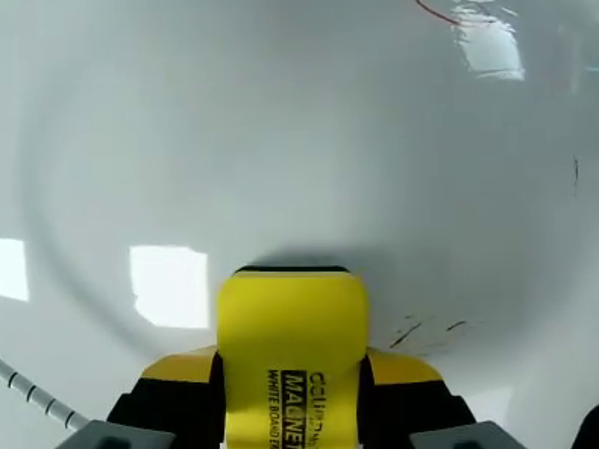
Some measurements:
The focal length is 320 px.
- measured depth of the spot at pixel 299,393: 90 mm
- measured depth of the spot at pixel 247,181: 126 mm
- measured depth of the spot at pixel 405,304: 126 mm
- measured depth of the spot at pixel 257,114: 125 mm
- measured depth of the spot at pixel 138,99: 127 mm
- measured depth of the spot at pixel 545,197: 123 mm
